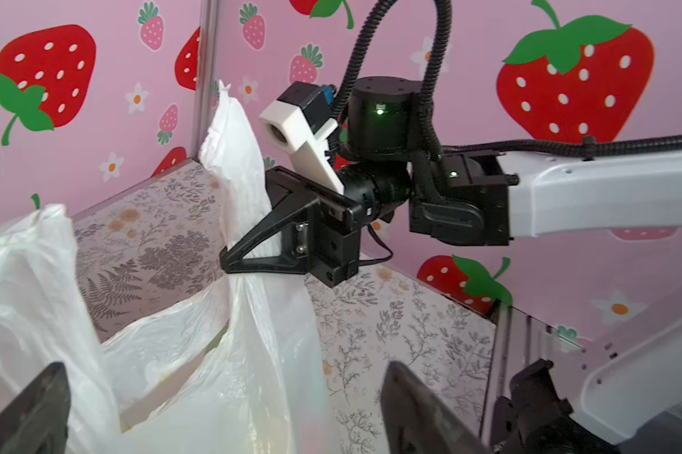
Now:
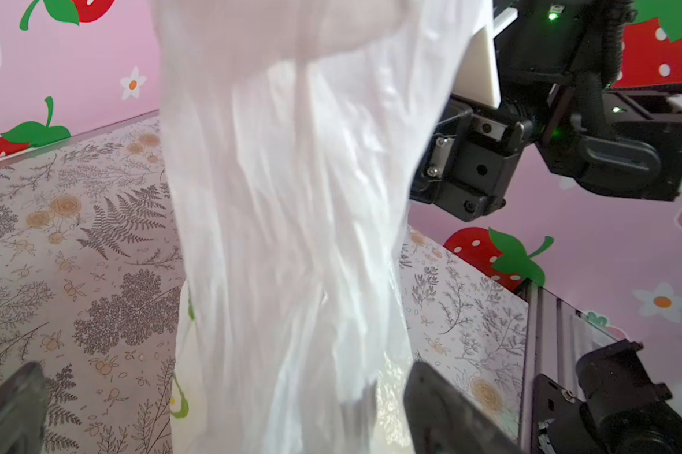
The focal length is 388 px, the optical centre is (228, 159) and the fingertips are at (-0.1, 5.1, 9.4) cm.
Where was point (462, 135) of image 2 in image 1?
[315, 219]
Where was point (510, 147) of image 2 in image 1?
[347, 226]
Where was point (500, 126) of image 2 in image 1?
[340, 210]
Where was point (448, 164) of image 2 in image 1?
[311, 242]
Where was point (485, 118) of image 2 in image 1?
[331, 203]
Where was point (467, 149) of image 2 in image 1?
[322, 229]
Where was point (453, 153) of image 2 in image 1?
[312, 233]
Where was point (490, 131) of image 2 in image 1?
[335, 214]
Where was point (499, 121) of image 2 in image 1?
[340, 205]
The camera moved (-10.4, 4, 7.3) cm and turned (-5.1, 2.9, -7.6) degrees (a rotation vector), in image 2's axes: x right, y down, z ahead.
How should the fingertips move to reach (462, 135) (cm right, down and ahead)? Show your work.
Same point in image 1: (315, 219)
Lens distortion: small
With the camera's turn undone = (315, 219) rotated by (5.1, -2.9, 7.6) degrees = (288, 193)
Shift in x = 288 - 462 = -174 px
Pixels from centre = 288 - 228 = 60 px
Depth = (focal length * move right - pixels from centre * move ahead) / shift = (388 * (-10.4) - 60 * 7.3) / (-174) = (-4035.2 - 438) / (-174) = -4473.2 / (-174) = 25.7 cm
Right of the camera = (x - centre x) * depth / focal length = (462 - 228) * 25.7 / 388 = 15.5 cm
Down from the camera = (y - centre y) * depth / focal length = (135 - 159) * 25.7 / 388 = -1.6 cm
From the fingertips = (right, down, depth) - fingertips = (15.5, -1.6, 25.7) - (-0.1, 5.1, 9.4) = (15.6, -6.7, 16.3) cm
Between the fingers? no
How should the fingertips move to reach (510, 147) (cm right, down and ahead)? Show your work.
Same point in image 1: (347, 226)
Lens distortion: small
With the camera's turn undone = (347, 226) rotated by (5.1, -2.9, 7.6) degrees = (317, 204)
Shift in x = 317 - 510 = -193 px
Pixels from centre = 317 - 228 = 89 px
Depth = (focal length * move right - pixels from centre * move ahead) / shift = (388 * (-10.4) - 89 * 7.3) / (-193) = (-4035.2 - 649.7) / (-193) = -4684.9 / (-193) = 24.3 cm
Right of the camera = (x - centre x) * depth / focal length = (510 - 228) * 24.3 / 388 = 17.7 cm
Down from the camera = (y - centre y) * depth / focal length = (147 - 159) * 24.3 / 388 = -0.8 cm
From the fingertips = (right, down, depth) - fingertips = (17.7, -0.8, 24.3) - (-0.1, 5.1, 9.4) = (17.8, -5.9, 14.9) cm
Between the fingers? no
